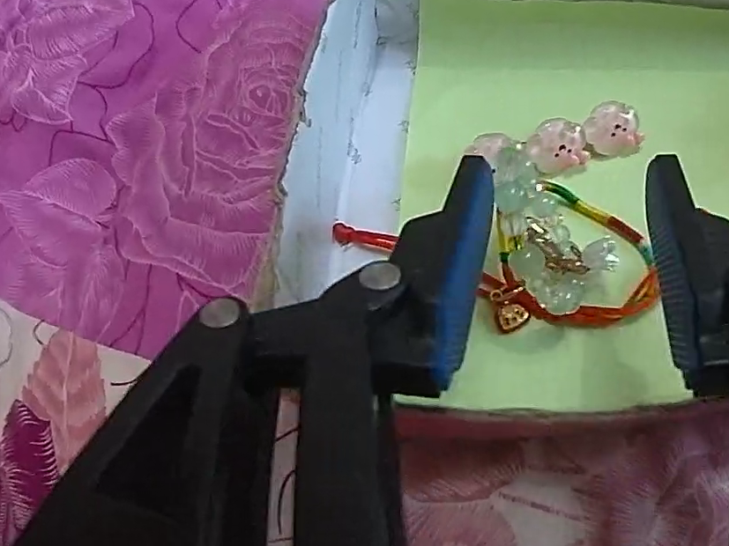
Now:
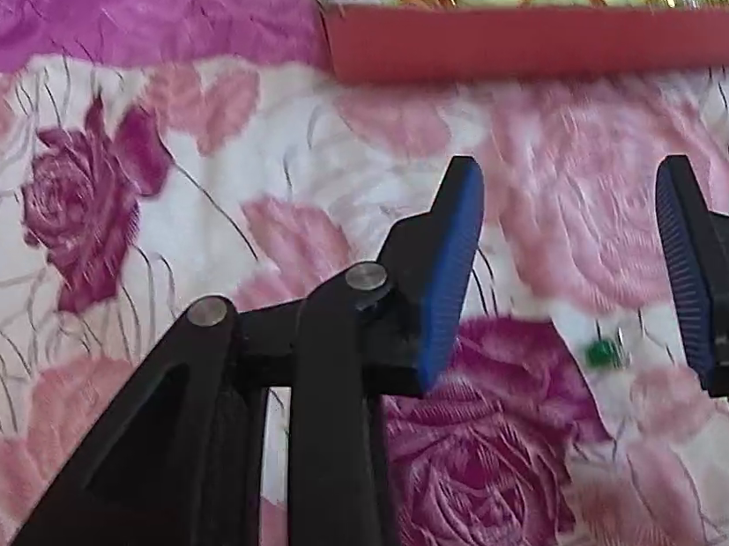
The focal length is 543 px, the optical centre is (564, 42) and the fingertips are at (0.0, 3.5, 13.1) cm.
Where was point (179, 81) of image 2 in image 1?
[76, 381]
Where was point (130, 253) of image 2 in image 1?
out of view
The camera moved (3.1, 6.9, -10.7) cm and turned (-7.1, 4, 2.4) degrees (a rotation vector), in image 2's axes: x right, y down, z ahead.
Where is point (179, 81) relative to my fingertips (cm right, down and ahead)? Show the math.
In image 1: (76, 381)
Lens distortion: too large to triangulate
Estimated depth ≈ 18.8 cm
Right of the camera ≈ -16.4 cm
Down from the camera ≈ 1.7 cm
Offset = (right, down, depth) - fingertips = (-16.4, 1.7, 18.8) - (0.0, 3.5, 13.1) = (-16.4, -1.8, 5.7) cm
Between the fingers? no
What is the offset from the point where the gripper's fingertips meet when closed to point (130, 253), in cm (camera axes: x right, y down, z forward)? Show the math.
In image 1: out of view, so can't triangulate
Estimated depth ≈ 13.0 cm
Right of the camera ≈ -14.9 cm
Down from the camera ≈ 7.2 cm
Offset = (right, down, depth) - fingertips = (-14.9, 7.2, 13.0) - (0.0, 3.5, 13.1) = (-14.9, 3.7, -0.1) cm
Between the fingers? no
